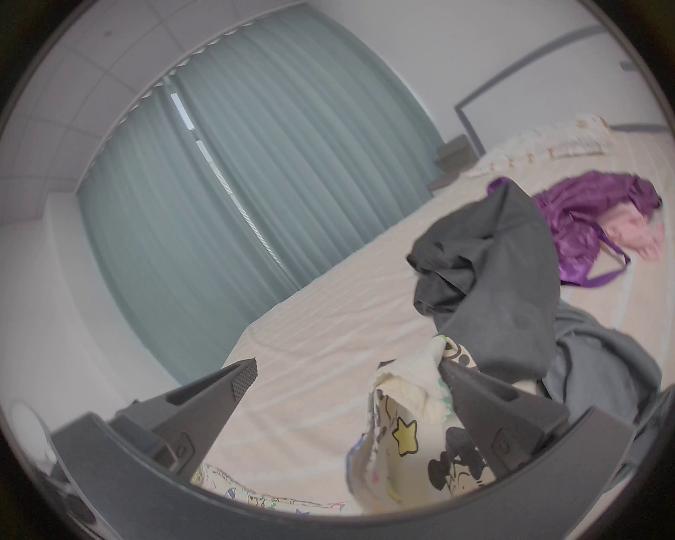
What's the depth of pixel (295, 315) in this frame in centimetres?
67.7

What's the depth of pixel (312, 315) in this frame in centimetres?
56.5

What's the depth of pixel (247, 228) in this frame in centimetres?
115.7

